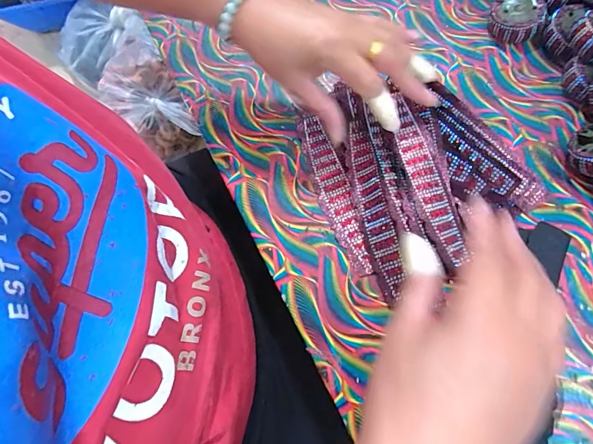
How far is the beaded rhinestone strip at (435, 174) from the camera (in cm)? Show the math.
Opposite edges: (401, 95), (450, 274)
Actual size ~ 15.2 cm
Size in the image = sqrt((450 - 401)**2 + (274 - 95)**2) = 186 px
Focal length ~ 360 px
Depth = focal length * actual size / size in the image = 360 * 15.2 / 186 = 29.4 cm
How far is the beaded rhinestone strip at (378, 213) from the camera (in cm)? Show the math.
Opposite edges: (350, 96), (394, 300)
Actual size ~ 17.7 cm
Size in the image = sqrt((394 - 350)**2 + (300 - 96)**2) = 209 px
Depth = focal length * actual size / size in the image = 360 * 17.7 / 209 = 30.5 cm
